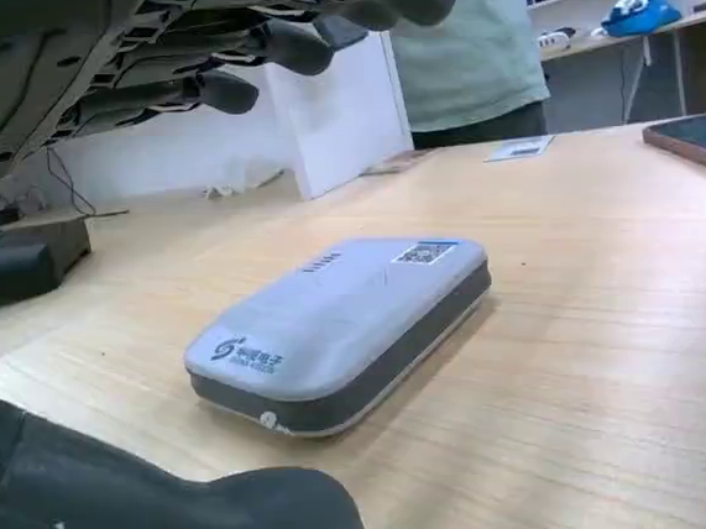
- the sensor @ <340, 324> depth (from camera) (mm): 196
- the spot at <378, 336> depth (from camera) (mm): 187
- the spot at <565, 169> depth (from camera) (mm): 431
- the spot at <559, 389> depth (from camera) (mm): 177
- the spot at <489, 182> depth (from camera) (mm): 453
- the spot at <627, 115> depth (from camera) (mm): 2680
